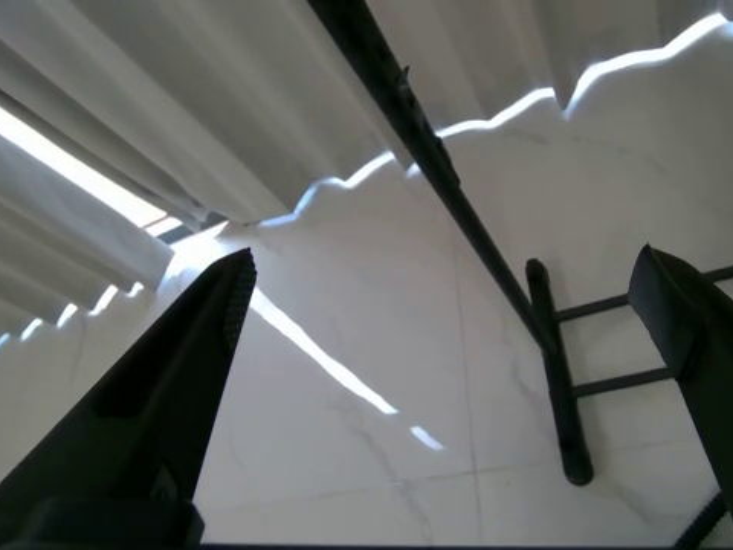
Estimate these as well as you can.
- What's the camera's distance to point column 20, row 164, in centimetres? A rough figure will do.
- 136 centimetres
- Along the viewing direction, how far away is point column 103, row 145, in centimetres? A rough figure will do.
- 133 centimetres
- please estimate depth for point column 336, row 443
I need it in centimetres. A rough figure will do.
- 100 centimetres
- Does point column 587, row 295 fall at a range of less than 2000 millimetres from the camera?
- yes
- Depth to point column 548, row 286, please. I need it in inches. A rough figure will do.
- 36 inches
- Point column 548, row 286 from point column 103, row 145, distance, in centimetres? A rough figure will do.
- 116 centimetres
